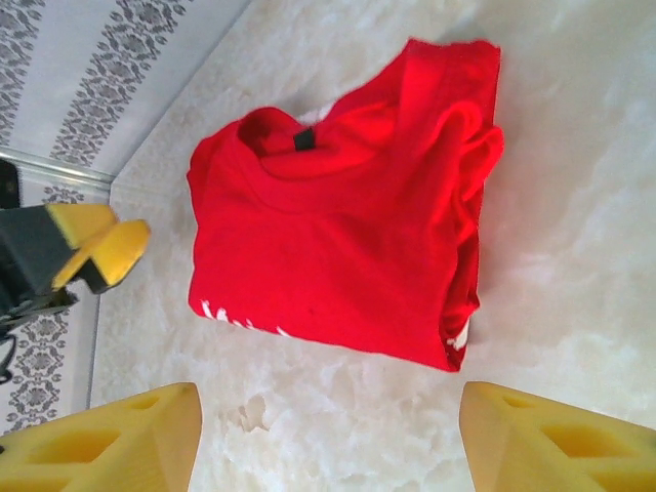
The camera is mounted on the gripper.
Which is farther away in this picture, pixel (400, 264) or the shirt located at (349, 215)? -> The shirt located at (349, 215).
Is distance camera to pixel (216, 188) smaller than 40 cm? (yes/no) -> Yes.
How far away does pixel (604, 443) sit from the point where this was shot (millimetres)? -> Roughly 68 mm.
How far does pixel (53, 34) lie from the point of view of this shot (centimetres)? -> Roughly 51.9 cm.
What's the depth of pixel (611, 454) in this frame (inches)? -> Roughly 2.6 in.
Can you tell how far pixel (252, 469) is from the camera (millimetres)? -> Roughly 308 mm.
